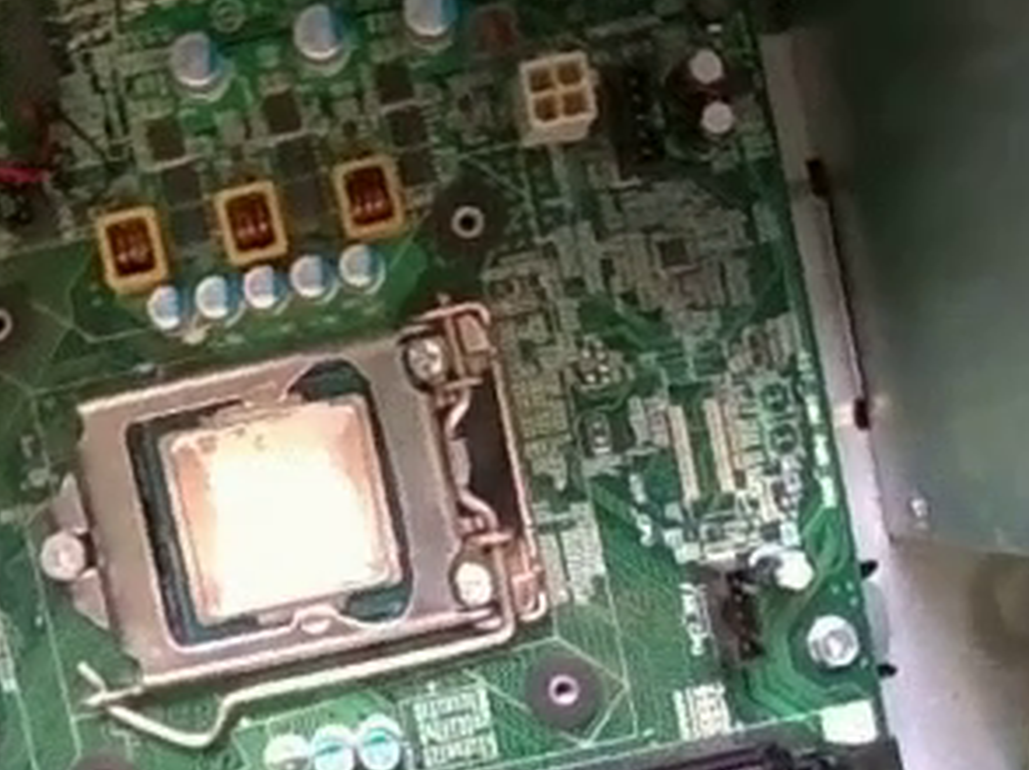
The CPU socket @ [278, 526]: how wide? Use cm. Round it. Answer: 5 cm
